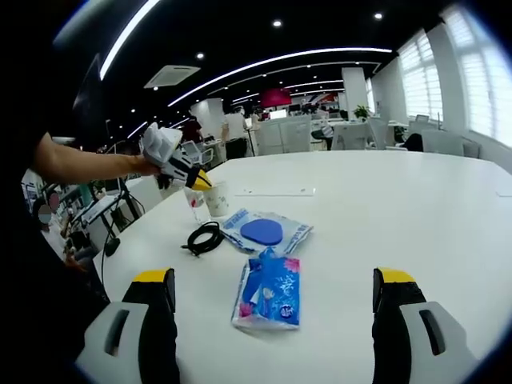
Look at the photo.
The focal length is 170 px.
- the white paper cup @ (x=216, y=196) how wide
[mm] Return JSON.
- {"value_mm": 58}
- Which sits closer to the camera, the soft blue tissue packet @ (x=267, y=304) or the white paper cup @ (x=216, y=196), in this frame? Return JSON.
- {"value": "soft blue tissue packet"}
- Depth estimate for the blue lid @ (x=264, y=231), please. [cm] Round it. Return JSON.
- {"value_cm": 39}
